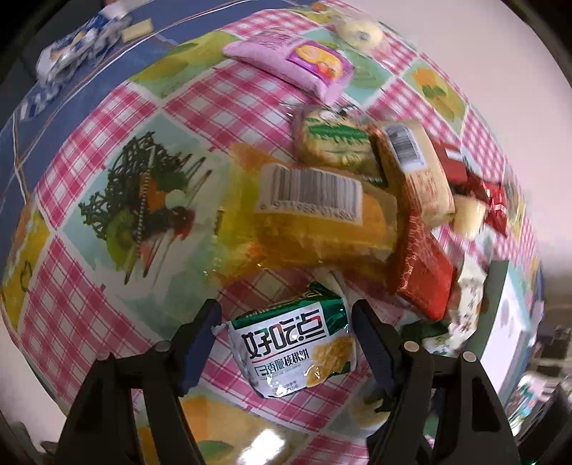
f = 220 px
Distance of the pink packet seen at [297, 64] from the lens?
12.2 centimetres
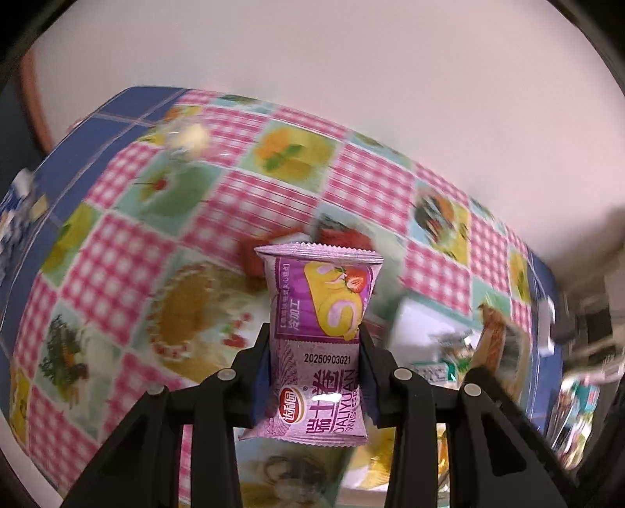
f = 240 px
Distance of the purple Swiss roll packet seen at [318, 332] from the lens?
9.5 centimetres
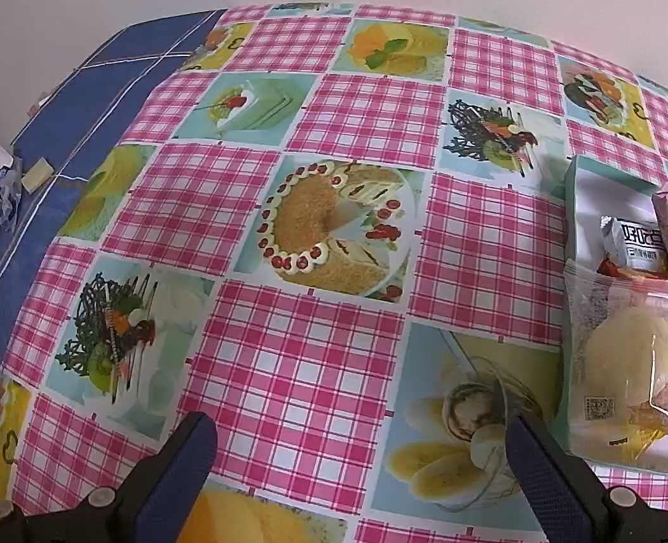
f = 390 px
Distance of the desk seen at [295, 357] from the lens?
23.0 centimetres
